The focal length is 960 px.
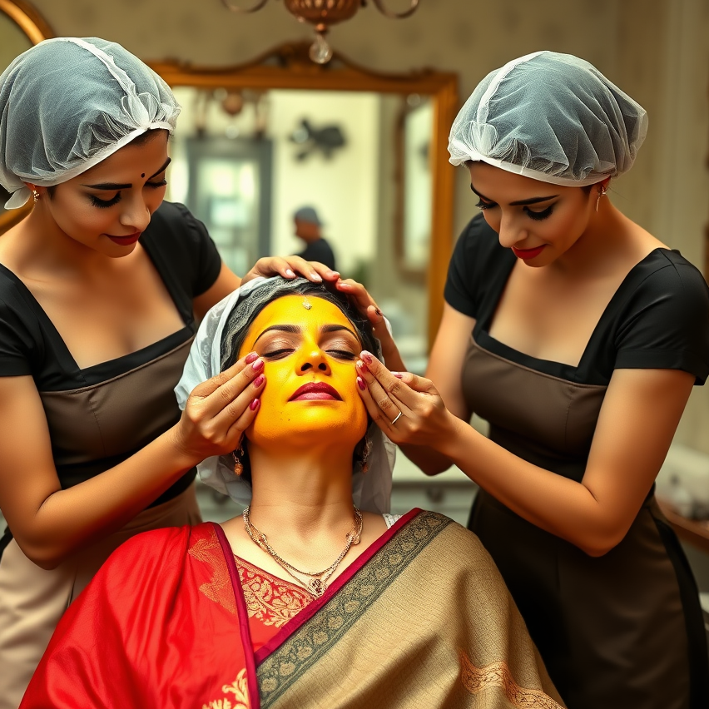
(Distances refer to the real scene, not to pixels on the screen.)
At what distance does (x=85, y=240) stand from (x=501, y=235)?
0.64 m

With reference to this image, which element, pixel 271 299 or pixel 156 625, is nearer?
pixel 156 625

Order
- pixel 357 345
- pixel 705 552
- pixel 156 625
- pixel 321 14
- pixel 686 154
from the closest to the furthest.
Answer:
pixel 156 625 < pixel 357 345 < pixel 321 14 < pixel 705 552 < pixel 686 154

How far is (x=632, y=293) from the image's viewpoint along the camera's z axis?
151 cm

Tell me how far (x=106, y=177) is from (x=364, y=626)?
754mm

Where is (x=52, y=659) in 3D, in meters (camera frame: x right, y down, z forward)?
(-0.43, 0.43, 1.35)

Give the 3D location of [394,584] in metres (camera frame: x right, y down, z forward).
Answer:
(0.06, 0.34, 1.43)

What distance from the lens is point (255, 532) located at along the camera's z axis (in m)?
1.53

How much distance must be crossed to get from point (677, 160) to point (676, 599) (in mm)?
2016

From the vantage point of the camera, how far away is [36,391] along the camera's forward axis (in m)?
1.48

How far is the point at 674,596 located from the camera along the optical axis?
163cm

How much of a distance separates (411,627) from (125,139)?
818mm

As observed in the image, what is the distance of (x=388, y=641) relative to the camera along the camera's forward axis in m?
1.34

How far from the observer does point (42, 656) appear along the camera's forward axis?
1481mm

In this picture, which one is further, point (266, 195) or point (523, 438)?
point (266, 195)

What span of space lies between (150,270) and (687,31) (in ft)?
7.23

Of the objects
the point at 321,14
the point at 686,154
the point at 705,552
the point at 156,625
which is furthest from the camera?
the point at 686,154

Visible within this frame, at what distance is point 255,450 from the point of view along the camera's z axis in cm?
158

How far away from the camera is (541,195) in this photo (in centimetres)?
144

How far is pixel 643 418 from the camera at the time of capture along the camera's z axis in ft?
4.82

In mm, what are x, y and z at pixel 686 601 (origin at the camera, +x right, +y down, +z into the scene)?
(569, 422, 1652)

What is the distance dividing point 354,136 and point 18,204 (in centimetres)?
189
